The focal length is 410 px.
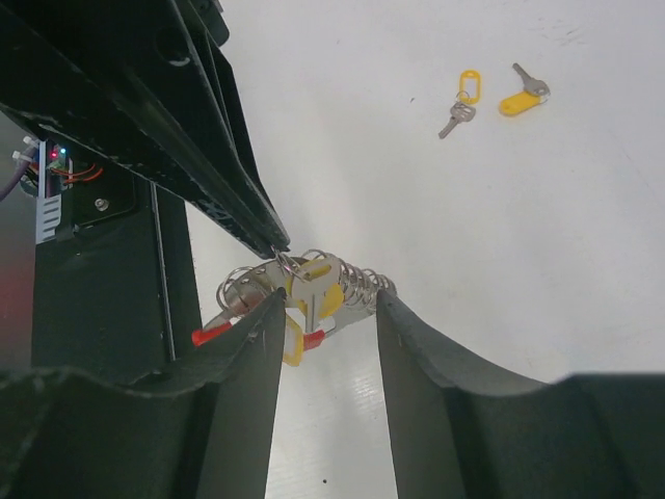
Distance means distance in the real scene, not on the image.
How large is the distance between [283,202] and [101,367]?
9.14 inches

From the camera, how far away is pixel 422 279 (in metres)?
0.372

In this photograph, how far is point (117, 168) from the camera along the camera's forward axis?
0.444 meters

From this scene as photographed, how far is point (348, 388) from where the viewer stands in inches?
13.50

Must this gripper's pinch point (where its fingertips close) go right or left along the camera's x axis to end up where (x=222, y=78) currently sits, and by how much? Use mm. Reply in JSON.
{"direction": "left", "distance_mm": 42}

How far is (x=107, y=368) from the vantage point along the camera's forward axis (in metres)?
0.370

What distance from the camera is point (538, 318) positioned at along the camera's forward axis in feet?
1.139

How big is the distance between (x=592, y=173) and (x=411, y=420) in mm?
405

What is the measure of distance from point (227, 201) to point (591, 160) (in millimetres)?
401

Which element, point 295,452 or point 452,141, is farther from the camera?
point 452,141

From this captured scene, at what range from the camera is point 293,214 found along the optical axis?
0.414 meters

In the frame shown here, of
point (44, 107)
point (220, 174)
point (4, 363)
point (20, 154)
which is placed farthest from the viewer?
point (20, 154)

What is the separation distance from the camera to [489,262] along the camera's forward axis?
37.1 cm

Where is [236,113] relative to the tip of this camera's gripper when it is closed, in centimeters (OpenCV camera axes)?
(-3.7, -7.3, 1.0)

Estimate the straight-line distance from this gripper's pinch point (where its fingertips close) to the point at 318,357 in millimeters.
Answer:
219

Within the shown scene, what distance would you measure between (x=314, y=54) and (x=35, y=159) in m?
0.357

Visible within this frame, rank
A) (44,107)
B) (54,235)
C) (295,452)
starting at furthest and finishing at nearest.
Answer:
(54,235)
(295,452)
(44,107)

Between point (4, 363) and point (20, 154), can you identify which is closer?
point (4, 363)

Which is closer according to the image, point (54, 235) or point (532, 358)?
point (532, 358)

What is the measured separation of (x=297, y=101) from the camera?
47.0 cm

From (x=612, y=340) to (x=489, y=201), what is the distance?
159 millimetres

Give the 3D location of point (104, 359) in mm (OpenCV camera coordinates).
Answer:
(-213, 97, 374)

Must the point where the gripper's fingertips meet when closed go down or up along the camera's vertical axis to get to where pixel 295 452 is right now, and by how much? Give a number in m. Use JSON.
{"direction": "down", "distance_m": 0.143}

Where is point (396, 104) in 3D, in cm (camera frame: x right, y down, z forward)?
(7.0, -16.8, 45.2)

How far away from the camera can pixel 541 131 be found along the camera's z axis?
418mm

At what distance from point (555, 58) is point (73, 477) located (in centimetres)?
55.3

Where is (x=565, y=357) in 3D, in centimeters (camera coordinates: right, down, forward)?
(19.2, 8.5, 33.3)
